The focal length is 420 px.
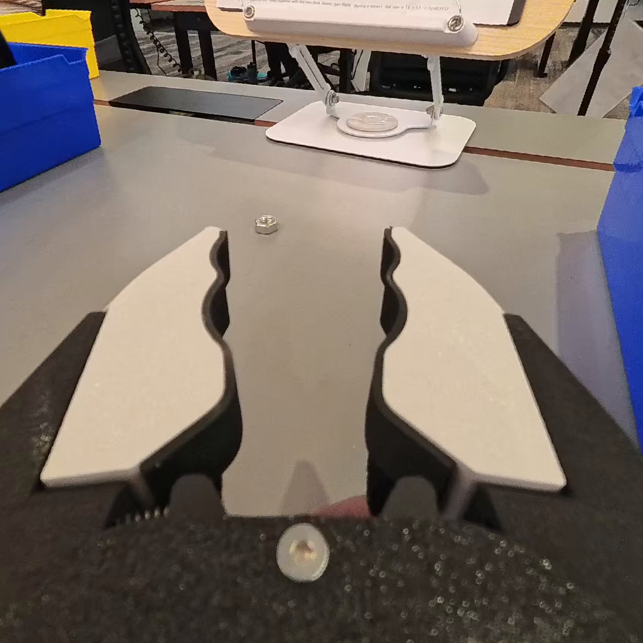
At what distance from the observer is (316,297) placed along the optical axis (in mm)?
273

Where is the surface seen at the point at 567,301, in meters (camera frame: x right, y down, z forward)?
(0.154, -0.016, 0.269)

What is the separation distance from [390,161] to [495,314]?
1.226 ft

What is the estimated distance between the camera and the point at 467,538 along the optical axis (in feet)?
0.18

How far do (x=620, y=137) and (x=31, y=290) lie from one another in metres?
0.61

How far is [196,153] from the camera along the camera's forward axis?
0.44 meters

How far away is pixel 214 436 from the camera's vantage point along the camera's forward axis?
0.239ft

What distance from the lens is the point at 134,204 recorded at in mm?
361

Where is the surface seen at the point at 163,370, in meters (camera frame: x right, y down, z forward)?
(-0.029, 0.008, 0.079)

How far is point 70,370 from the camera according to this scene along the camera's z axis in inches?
3.07

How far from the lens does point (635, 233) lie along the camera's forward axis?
0.761 ft

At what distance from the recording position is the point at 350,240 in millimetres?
320

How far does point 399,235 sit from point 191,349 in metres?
0.07

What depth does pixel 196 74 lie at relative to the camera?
2842 mm

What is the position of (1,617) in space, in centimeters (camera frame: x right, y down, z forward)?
(-3.4, 3.0, 4.8)

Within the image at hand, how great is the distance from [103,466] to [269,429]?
0.476ft
